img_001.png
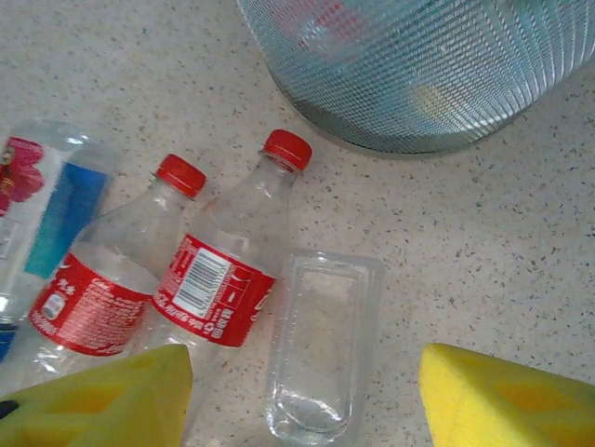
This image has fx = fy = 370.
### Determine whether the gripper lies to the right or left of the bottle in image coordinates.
Right.

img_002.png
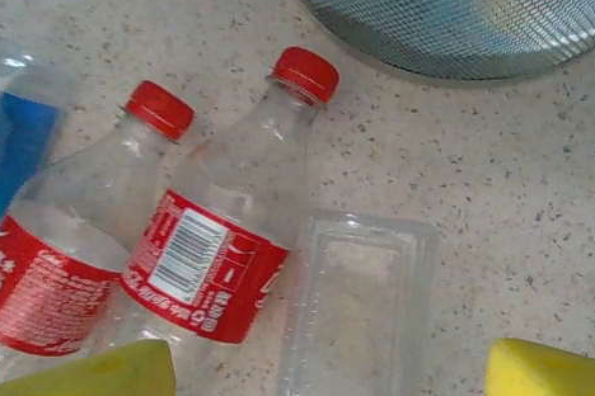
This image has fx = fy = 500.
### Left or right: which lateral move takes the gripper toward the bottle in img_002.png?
Left.

